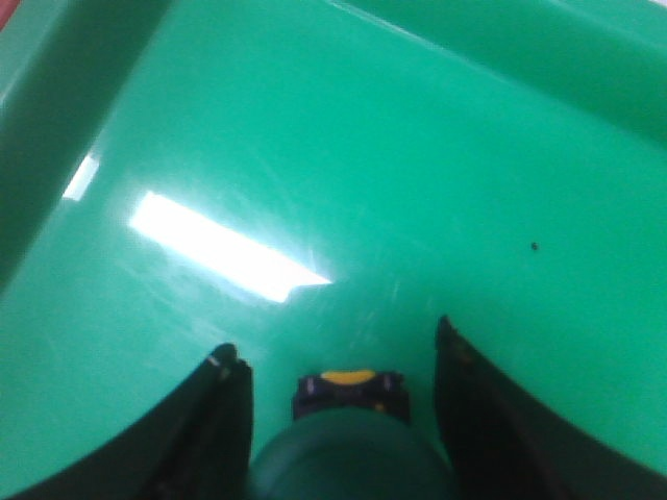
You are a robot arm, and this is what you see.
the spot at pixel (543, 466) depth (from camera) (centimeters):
6.7
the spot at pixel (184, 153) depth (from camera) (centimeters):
17.8
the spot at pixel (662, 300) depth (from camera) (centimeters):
16.7
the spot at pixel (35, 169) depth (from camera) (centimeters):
17.0
